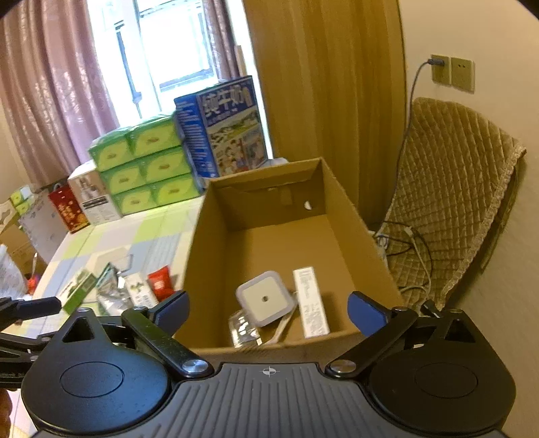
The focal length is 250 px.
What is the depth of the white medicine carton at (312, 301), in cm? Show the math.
Real span: about 2.8 cm
Endpoints: (298, 305), (321, 299)
Span in the image = sqrt((321 - 298)^2 + (305 - 299)^2) = 24 px
Distance from the camera = focal length * real span / span in the image = 250 * 2.8 / 24 = 29.2 cm
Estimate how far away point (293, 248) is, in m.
0.463
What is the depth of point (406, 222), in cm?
77.6
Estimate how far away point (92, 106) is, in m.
1.157
